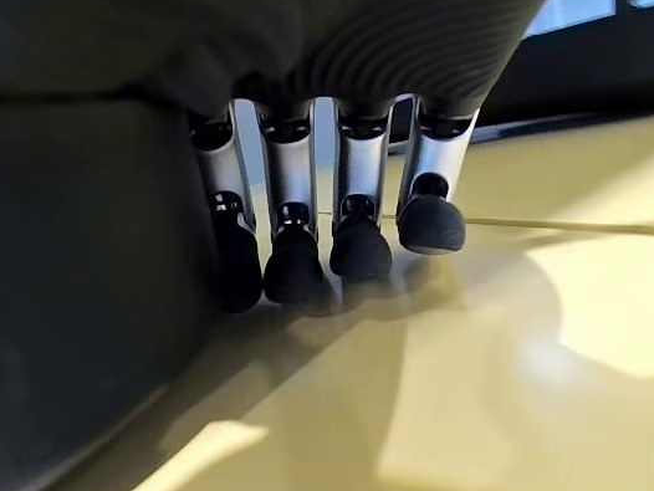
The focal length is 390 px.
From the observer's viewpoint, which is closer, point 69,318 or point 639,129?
point 69,318

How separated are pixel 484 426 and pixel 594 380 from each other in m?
0.022

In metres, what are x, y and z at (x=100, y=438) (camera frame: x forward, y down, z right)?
(0.074, 0.038, -0.044)

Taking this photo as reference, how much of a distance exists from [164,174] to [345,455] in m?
0.062

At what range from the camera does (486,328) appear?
9.0cm

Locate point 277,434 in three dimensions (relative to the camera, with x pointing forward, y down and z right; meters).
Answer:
(0.076, 0.038, -0.010)

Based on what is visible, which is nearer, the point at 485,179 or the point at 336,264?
the point at 336,264

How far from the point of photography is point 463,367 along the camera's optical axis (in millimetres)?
81

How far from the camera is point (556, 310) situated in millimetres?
90

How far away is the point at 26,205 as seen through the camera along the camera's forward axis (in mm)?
54

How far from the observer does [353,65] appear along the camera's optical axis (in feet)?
0.250

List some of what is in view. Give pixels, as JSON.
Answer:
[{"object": "large dark mass", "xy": [62, 313]}]

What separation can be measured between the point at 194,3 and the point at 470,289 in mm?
89

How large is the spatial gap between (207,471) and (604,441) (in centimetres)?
6.9

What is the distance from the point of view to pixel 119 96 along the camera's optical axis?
0.206 feet

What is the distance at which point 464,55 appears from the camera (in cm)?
7.6

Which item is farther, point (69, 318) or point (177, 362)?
point (177, 362)

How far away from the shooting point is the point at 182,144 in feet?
0.261
